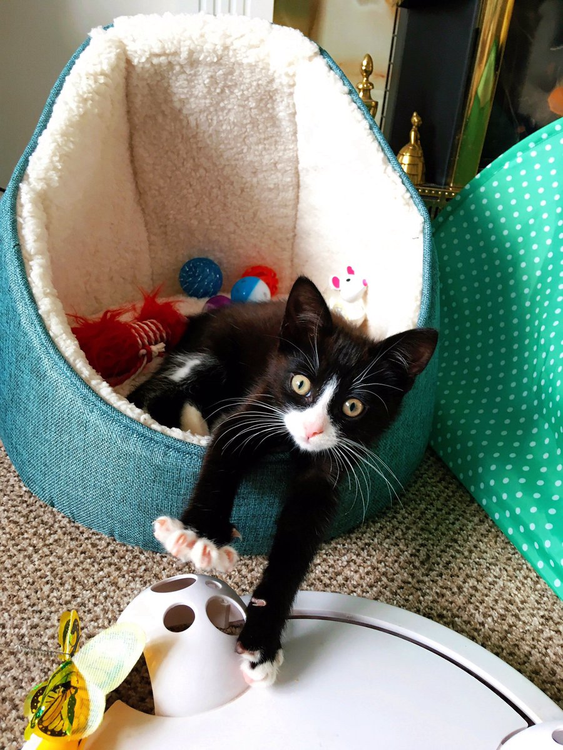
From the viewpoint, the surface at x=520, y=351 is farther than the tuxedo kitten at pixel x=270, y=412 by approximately 14 centimeters.
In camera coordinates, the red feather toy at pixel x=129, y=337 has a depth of 65 centimeters.
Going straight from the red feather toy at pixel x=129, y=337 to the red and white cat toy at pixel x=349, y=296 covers 18 centimeters.
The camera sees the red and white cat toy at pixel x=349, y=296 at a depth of 70 centimeters.
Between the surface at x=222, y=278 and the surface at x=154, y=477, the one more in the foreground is the surface at x=154, y=477.
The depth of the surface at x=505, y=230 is 68 centimeters.
